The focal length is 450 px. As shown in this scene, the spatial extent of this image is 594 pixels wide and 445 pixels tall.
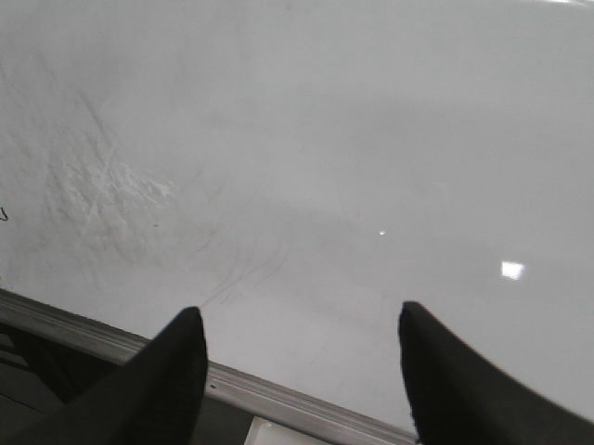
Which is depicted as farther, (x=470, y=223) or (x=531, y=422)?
(x=470, y=223)

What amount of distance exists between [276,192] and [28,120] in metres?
0.17

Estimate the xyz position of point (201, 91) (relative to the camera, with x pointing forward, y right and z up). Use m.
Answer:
(0.268, -0.058, 0.072)

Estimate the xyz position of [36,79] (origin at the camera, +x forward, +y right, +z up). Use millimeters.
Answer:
(296, -171, 86)

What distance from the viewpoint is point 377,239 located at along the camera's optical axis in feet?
0.80

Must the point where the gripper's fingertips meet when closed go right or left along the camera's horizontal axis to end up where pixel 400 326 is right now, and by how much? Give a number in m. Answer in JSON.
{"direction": "right", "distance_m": 0.023}

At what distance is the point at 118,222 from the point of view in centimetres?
28.5

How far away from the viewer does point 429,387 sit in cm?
9.0

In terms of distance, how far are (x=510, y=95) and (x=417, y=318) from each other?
0.17 metres

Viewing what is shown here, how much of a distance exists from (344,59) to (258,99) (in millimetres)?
53

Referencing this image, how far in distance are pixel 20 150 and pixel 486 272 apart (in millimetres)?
296

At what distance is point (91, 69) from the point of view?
0.29 m

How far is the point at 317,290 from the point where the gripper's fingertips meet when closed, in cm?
13.8

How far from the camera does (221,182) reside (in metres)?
0.27

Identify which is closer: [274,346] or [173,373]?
[173,373]

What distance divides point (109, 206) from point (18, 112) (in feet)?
0.30

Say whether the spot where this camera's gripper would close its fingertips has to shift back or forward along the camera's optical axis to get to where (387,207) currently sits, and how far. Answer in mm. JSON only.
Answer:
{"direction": "forward", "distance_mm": 126}

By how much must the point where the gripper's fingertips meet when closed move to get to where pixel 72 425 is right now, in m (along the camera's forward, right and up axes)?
(-0.050, -0.034, 0.001)

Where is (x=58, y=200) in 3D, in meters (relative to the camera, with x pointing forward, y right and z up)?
(0.296, -0.157, 0.008)

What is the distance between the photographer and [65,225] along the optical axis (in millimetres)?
295

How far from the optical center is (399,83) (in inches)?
9.44

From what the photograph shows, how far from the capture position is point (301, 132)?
25.4 cm

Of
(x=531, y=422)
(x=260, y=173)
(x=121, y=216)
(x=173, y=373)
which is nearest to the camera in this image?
(x=531, y=422)

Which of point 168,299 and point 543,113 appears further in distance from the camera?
point 168,299

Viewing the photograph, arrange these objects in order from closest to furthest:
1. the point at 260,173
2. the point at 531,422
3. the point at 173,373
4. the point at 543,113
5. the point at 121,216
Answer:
the point at 531,422, the point at 173,373, the point at 543,113, the point at 260,173, the point at 121,216

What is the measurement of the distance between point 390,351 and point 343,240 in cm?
6.5

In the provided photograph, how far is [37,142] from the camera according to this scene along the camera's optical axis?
0.978 feet
